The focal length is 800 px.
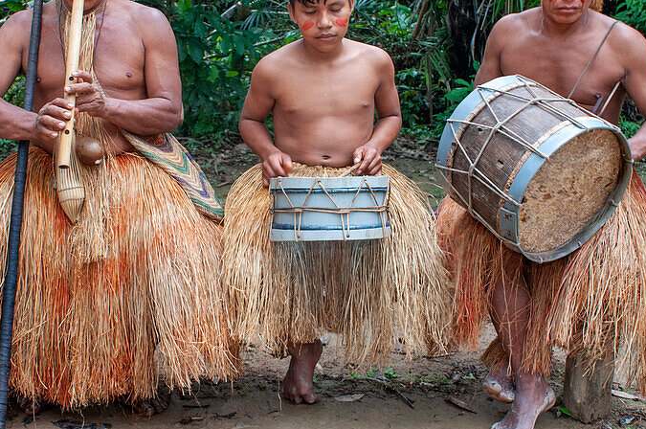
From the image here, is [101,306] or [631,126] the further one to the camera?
[631,126]

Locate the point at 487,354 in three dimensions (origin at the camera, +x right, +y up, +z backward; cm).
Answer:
(59, -50, -298)

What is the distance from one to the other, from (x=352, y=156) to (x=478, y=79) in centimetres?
57

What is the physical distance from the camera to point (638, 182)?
2.82 meters

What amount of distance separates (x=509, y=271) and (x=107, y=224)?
134cm

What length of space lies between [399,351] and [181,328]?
1.30 meters

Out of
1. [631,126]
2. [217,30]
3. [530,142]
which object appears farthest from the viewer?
[631,126]

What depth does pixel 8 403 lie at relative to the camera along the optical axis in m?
2.73

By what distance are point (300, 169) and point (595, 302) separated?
1017 mm

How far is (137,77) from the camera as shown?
106 inches

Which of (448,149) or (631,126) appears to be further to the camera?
(631,126)

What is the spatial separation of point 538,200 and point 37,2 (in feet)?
5.52

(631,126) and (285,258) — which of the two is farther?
(631,126)

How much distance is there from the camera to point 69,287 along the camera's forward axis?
2545 mm

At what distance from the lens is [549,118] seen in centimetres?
239

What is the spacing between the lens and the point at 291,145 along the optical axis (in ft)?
9.11

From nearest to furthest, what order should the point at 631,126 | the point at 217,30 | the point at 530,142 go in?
the point at 530,142, the point at 217,30, the point at 631,126

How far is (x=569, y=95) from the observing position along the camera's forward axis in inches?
107

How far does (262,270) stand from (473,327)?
0.75 metres

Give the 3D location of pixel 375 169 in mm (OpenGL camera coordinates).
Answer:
(174, 150, -2687)

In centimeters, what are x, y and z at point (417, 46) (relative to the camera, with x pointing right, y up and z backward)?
(85, 152, -720)

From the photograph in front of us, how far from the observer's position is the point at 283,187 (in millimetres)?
2495

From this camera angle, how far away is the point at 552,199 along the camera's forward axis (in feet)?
8.10
